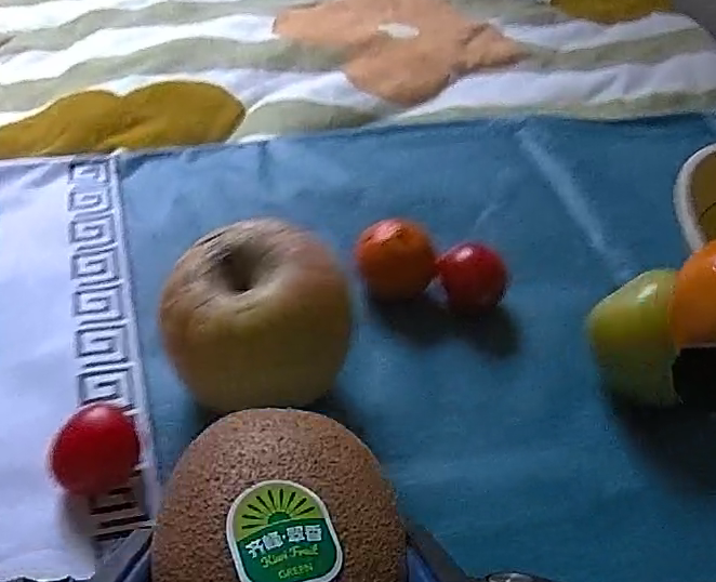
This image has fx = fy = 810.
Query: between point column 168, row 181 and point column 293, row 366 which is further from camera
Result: point column 168, row 181
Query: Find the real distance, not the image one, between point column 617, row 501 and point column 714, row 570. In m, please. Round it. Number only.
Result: 0.05
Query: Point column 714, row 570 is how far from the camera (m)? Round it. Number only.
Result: 0.27
